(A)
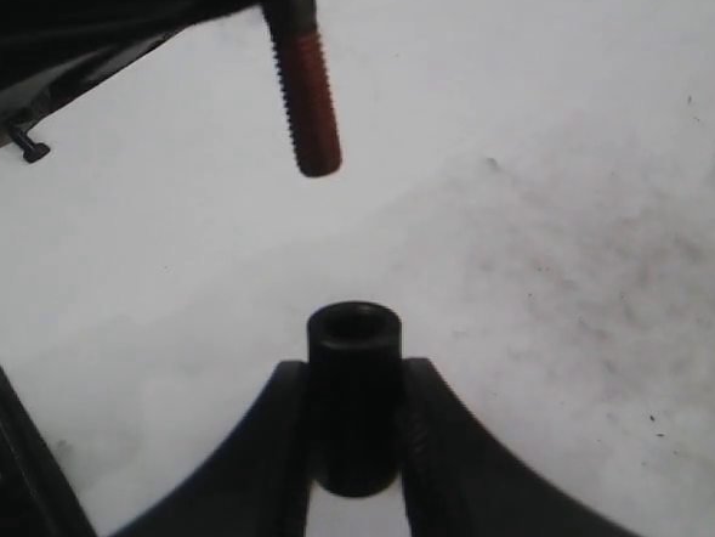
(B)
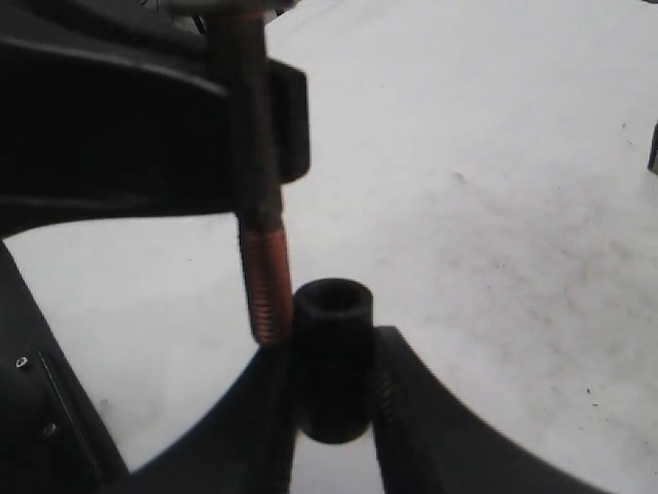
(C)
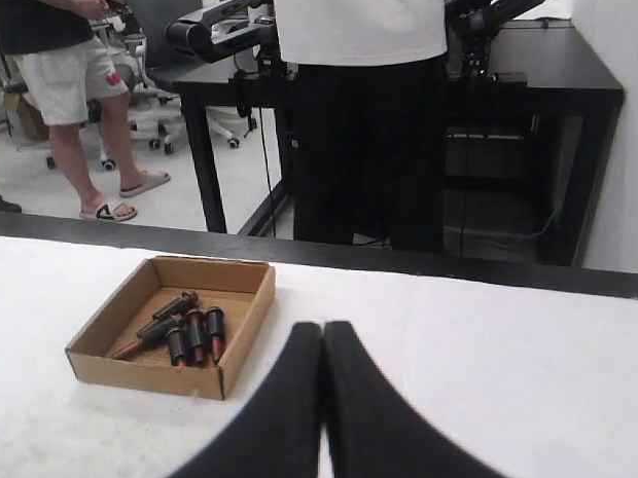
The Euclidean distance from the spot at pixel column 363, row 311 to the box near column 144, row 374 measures 9 inches.
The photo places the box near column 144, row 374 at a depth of 18 inches.
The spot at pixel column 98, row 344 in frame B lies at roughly 15 inches from the camera.
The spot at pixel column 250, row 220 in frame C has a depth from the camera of 82 inches.
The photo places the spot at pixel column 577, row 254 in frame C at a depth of 58 inches.
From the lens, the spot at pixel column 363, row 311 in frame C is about 22 inches away.
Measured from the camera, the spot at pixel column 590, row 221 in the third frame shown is 55 inches away.
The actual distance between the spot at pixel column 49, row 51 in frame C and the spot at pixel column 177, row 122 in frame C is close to 57 inches.
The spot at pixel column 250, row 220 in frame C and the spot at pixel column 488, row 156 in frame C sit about 48 inches from each other.
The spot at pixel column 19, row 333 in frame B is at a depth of 16 inches.
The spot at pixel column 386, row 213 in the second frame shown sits 16 inches from the camera.
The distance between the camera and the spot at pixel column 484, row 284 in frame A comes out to 13 inches.
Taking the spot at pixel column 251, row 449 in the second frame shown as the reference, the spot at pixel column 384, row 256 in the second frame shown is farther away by 12 inches.
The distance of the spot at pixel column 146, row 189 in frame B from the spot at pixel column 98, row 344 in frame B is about 13 inches.
